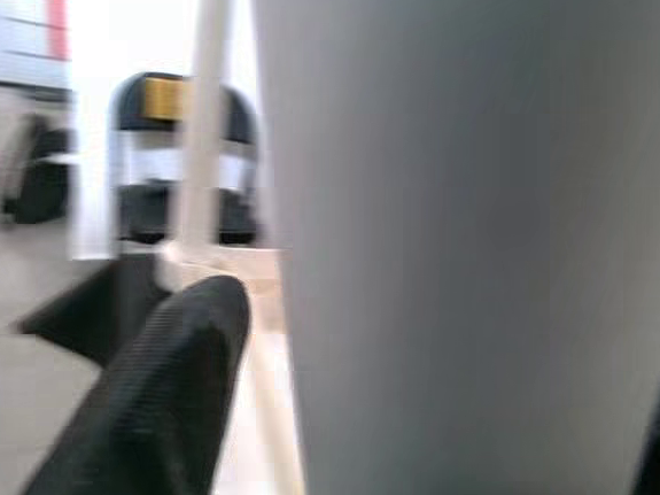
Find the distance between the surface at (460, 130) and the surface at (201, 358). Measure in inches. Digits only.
1.9
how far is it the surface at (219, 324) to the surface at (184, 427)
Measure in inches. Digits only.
0.7
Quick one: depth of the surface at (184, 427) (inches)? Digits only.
2.5
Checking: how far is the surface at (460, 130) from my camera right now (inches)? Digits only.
2.0
